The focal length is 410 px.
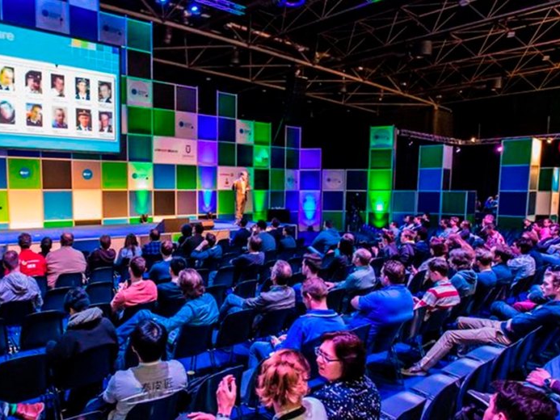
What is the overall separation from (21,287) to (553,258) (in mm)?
7824

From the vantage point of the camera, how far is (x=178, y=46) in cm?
1340

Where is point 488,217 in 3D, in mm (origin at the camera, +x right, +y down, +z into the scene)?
(5862, 217, 12018)

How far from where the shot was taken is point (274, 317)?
410cm

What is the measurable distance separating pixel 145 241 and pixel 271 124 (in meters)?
7.53

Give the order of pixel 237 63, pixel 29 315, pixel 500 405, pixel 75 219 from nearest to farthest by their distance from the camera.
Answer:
pixel 500 405
pixel 29 315
pixel 75 219
pixel 237 63

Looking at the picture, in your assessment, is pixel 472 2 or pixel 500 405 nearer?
pixel 500 405

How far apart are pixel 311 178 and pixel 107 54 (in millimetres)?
9493

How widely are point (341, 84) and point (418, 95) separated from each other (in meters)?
4.42

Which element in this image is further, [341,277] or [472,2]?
[472,2]

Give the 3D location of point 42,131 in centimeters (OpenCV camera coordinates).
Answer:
(-486, -161, 823)

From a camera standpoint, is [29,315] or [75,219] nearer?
[29,315]

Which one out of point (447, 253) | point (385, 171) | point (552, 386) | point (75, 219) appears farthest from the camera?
point (385, 171)

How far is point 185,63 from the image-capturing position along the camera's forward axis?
14810 millimetres

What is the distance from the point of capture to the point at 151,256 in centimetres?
696

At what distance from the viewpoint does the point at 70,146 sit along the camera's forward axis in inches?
342

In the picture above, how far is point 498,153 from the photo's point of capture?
68.1 feet

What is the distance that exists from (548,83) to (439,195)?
9085 millimetres

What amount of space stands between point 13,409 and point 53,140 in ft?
23.8

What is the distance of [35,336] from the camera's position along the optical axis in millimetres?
3586

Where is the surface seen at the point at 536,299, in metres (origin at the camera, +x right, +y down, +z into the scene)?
(2.89, 1.01, 4.84)

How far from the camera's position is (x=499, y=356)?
113 inches

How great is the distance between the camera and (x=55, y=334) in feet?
12.1
